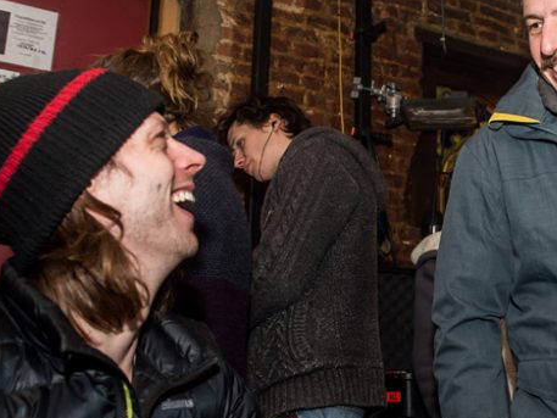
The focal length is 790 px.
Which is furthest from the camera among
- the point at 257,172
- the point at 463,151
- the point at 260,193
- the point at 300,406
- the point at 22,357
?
the point at 260,193

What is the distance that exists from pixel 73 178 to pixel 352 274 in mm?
1343

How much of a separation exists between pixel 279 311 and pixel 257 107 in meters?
0.94

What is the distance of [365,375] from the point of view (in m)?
2.49

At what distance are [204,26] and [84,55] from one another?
2.06ft

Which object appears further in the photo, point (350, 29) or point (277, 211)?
point (350, 29)

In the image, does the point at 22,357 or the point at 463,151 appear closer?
the point at 22,357

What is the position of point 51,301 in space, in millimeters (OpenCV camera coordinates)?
(-360, 147, 1341)

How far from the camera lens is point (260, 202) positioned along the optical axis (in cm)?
409

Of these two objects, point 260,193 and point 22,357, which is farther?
point 260,193

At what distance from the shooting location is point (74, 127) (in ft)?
4.57

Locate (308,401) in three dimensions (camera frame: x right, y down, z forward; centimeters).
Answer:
(10, 57, 239)

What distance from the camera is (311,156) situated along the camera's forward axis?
2594 millimetres

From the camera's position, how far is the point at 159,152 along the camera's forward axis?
152 cm

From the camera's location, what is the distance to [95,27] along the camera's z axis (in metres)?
4.12

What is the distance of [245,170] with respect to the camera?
3185mm

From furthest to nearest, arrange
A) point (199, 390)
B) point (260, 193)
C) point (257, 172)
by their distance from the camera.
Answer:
point (260, 193) → point (257, 172) → point (199, 390)

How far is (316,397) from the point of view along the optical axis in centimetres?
239

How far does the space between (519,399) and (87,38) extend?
123 inches

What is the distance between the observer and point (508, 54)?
16.7 feet

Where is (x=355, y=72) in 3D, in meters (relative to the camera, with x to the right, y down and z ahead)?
(0.44, -0.79, 4.50)

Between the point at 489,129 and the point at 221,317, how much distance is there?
0.84 metres

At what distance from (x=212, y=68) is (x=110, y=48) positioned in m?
0.52
